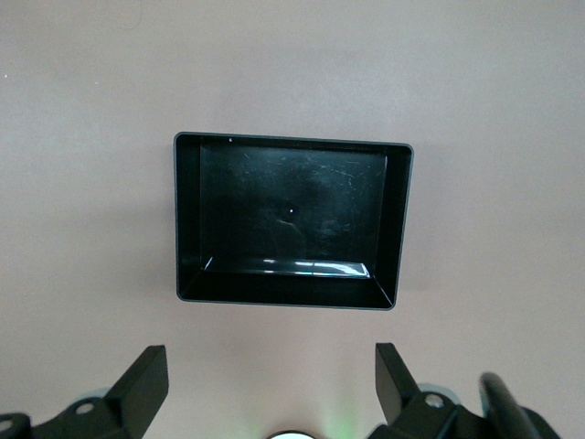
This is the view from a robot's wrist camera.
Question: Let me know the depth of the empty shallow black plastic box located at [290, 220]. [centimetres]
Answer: Around 59.1 cm.

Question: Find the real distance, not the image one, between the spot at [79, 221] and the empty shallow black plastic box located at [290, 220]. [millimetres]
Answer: About 354 mm apart.

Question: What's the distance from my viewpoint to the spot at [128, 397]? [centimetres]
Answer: 11.4 cm.

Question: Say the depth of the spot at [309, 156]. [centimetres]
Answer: About 56.7 cm.

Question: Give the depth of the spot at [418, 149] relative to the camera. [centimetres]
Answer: Looks like 56.6 cm.

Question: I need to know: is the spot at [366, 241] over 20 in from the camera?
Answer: yes

